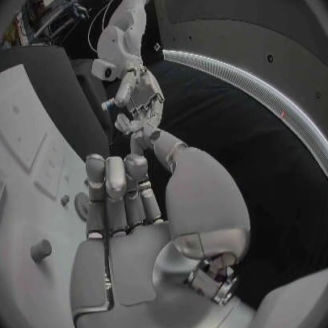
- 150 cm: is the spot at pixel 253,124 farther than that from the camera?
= nope
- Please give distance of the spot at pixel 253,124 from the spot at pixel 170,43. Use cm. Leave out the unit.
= 234.7
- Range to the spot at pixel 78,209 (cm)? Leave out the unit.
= 19.1
